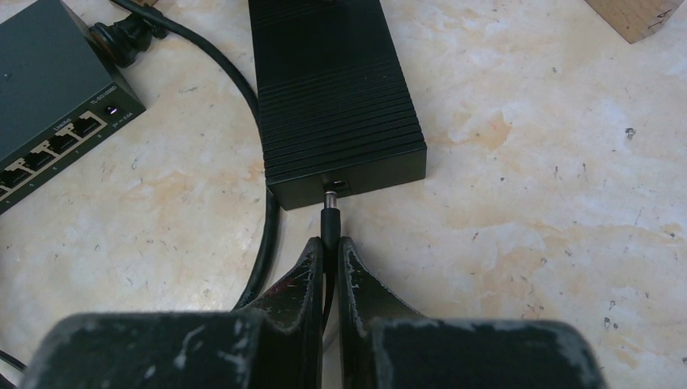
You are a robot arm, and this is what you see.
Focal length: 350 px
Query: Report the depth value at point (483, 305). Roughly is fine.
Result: About 14 centimetres from the camera.
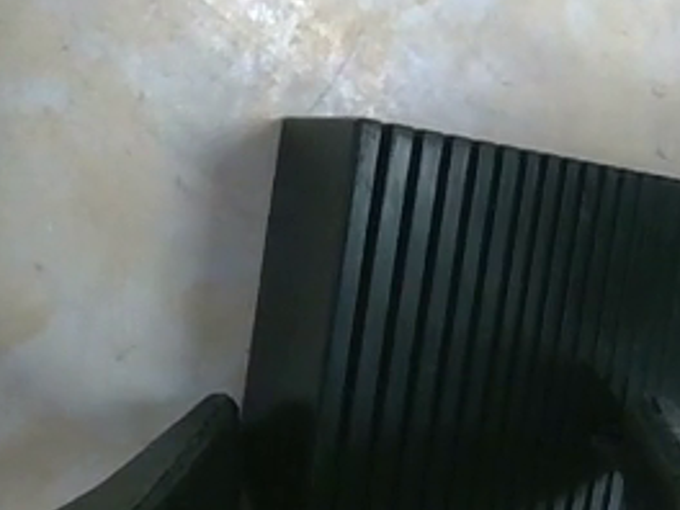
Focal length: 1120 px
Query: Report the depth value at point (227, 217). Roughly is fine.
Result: About 15 centimetres from the camera.
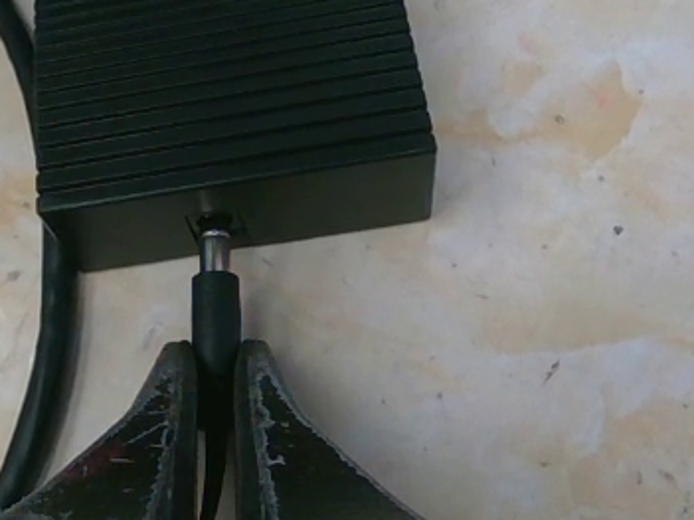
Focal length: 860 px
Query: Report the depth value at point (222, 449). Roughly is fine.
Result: About 10 centimetres from the camera.
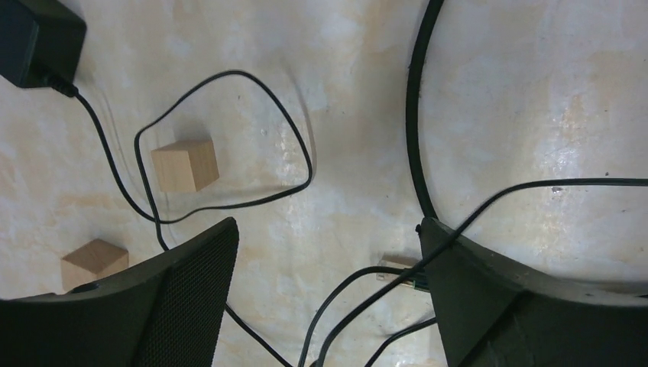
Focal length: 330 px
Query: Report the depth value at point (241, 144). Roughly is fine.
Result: About 20 centimetres from the camera.
